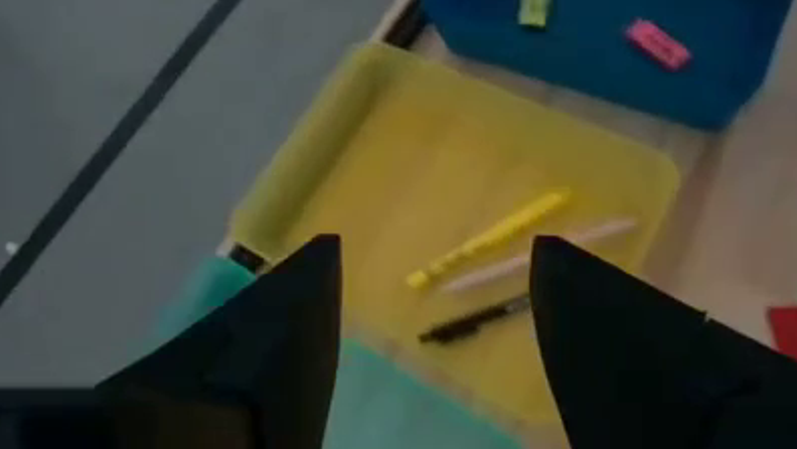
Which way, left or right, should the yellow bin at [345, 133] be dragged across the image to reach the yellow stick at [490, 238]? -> Right
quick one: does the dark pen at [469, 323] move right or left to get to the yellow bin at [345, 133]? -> Left
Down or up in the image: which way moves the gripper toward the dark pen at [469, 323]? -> Down
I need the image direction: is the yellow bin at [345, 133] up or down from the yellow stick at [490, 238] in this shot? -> Up
